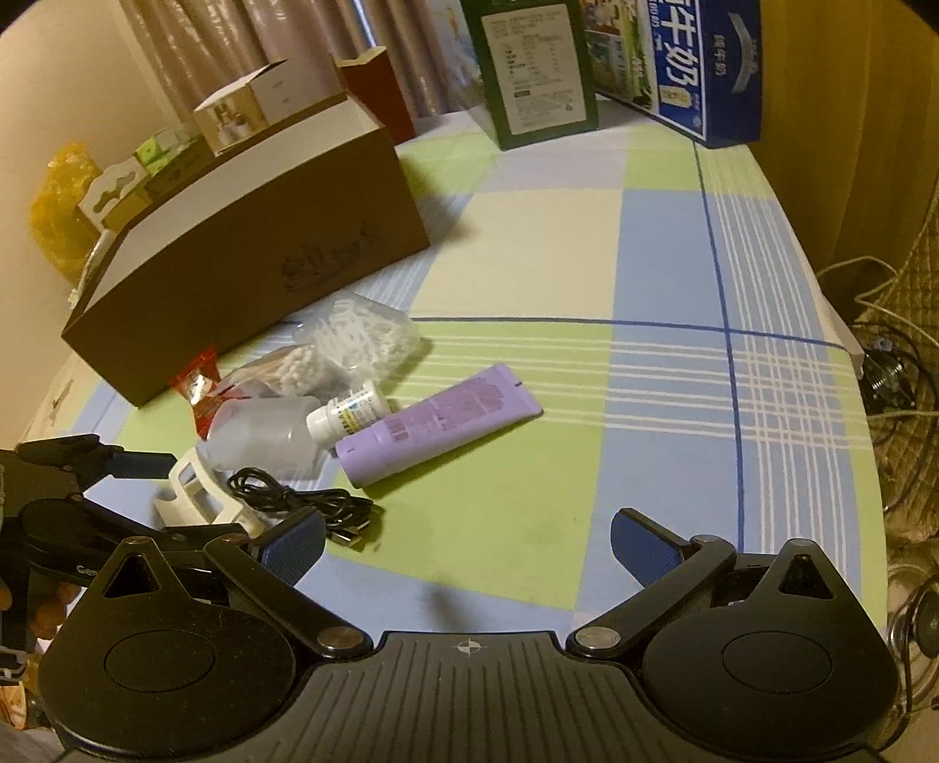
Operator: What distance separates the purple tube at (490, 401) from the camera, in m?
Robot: 0.246
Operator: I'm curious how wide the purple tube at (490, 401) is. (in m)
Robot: 0.032
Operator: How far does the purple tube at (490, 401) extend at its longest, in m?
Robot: 0.112
